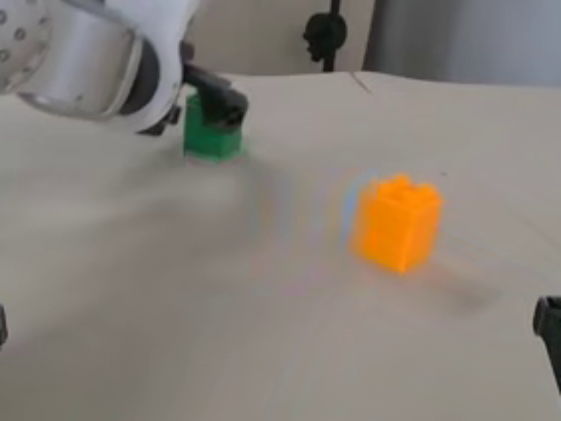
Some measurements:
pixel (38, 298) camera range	354 millimetres
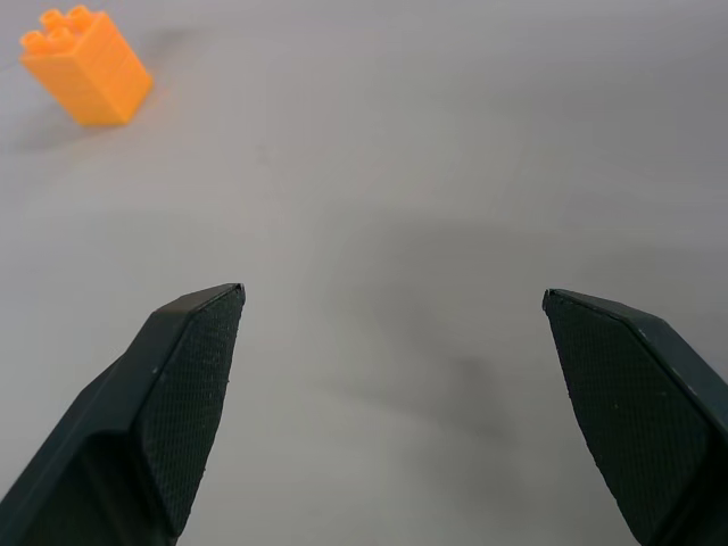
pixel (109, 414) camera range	57 millimetres
